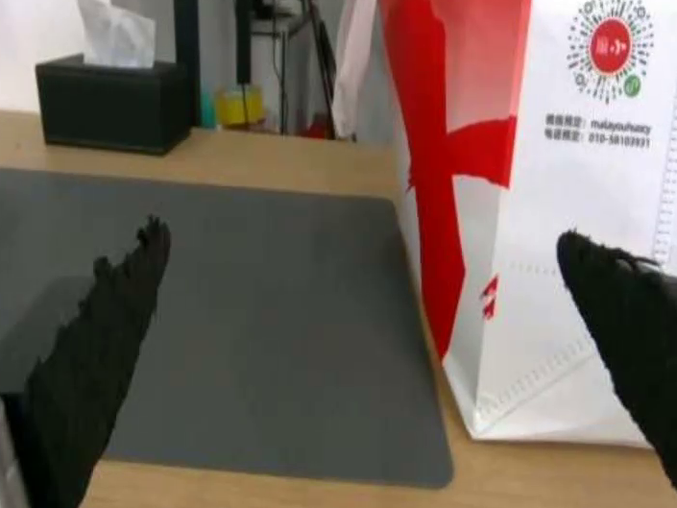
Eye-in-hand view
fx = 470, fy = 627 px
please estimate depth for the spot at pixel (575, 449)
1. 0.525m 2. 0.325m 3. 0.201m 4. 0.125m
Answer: 2
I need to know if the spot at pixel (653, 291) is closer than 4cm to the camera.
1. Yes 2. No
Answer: 2
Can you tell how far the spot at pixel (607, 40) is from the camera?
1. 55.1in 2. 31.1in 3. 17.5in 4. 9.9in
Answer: 4
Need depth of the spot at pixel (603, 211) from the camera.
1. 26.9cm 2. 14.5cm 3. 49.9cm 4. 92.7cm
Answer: 1
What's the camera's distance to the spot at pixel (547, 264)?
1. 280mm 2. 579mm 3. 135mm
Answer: 1
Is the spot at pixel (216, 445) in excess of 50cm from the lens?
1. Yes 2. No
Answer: 2
